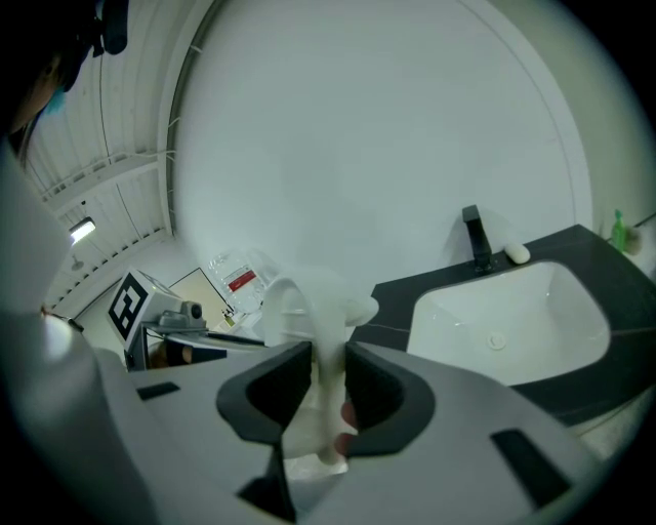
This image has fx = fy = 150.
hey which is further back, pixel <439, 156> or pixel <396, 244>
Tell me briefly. Farther: pixel <396, 244>
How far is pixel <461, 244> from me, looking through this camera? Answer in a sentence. It's about 15.0 inches away.
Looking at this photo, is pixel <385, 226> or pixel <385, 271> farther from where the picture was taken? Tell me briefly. Pixel <385, 271>.
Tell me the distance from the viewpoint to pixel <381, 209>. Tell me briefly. Roughly 18.1 inches from the viewpoint.
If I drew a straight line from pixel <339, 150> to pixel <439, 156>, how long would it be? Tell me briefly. About 11.3 inches.
